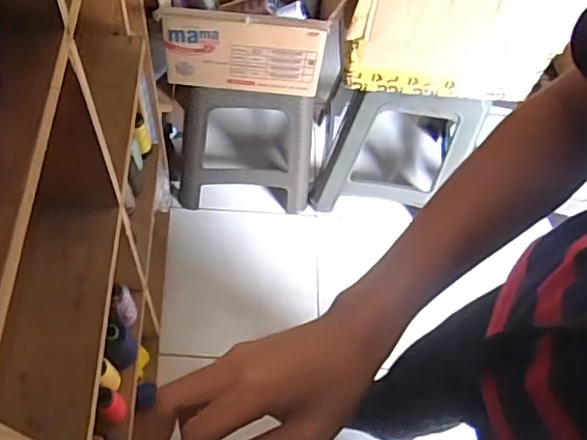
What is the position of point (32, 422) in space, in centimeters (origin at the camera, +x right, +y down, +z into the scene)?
(-28.0, 21.6, 58.4)

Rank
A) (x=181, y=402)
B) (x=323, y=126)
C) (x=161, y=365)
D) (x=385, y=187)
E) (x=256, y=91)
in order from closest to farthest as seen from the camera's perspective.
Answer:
(x=181, y=402) < (x=256, y=91) < (x=161, y=365) < (x=385, y=187) < (x=323, y=126)

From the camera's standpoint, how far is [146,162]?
111.9 centimetres

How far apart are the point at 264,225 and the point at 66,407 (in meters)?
0.972

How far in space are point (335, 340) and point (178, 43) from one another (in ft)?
2.708

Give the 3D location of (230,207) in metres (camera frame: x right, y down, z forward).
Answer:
(-0.174, -0.034, 1.512)

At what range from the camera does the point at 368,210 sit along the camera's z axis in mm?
1567

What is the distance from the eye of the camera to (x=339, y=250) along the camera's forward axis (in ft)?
5.248

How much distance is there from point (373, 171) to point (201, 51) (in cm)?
77.0

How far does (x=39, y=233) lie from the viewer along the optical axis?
0.684 m

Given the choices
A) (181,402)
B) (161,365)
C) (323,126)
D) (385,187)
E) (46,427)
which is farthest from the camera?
(323,126)

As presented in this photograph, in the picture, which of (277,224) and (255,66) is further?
(277,224)

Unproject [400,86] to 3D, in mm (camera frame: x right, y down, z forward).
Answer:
(208, -266, 1128)

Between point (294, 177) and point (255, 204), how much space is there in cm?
14.8

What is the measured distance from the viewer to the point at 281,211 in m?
1.529

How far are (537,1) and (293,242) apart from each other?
0.845m

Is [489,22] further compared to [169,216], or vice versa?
[169,216]

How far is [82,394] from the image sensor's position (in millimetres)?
621

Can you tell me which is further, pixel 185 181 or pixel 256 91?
pixel 185 181

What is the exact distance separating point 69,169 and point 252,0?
0.466m

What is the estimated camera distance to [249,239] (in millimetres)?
1552

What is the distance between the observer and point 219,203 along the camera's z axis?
59.18 inches

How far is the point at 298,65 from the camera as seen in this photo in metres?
1.058
